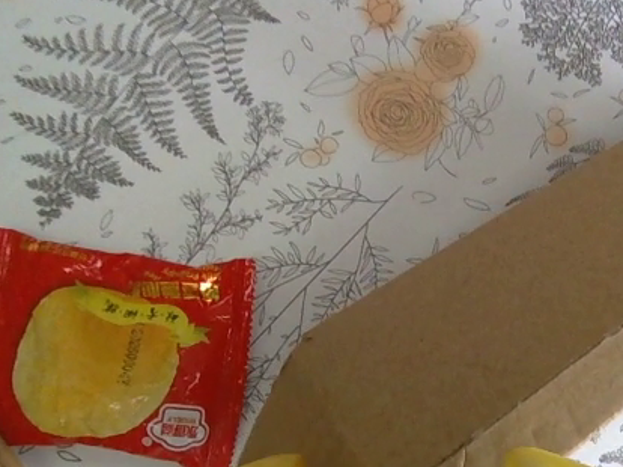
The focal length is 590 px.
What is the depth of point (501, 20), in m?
0.298
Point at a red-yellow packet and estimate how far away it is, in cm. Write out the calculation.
Pixel: (109, 348)
Endpoints: (98, 445), (126, 255)
Apparent size = sqrt((126 - 98)^2 + (445 - 255)^2) = 192 px
Real size: about 7.5 cm
Depth = focal length * real size / apparent size = 590 * 7.5 / 192 = 23.0 cm
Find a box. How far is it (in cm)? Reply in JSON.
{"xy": [527, 333], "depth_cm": 10.9}
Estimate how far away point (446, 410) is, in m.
0.100
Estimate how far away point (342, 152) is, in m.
0.270
